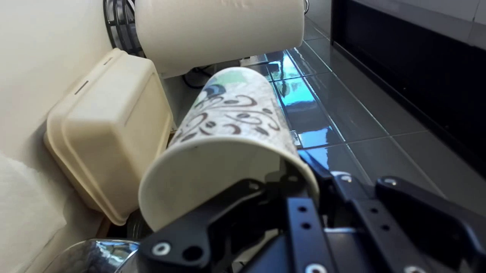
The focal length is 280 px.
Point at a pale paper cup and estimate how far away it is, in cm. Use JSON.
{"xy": [243, 131], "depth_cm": 12.2}
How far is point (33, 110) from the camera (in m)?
0.265
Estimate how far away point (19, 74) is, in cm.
25.5
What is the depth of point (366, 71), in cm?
95.0
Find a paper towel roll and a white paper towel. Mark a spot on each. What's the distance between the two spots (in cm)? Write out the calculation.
Paper towel roll: at (194, 32), depth ~ 46.5 cm
White paper towel: at (32, 221), depth ~ 24.1 cm
Difference in the image plane ~ 26.7 cm
Depth difference = 46.5 - 24.1 = 22.4 cm
Straight-line distance = sqrt(difference in the image plane**2 + depth difference**2) = sqrt(26.7**2 + 22.4**2) = 34.9 cm
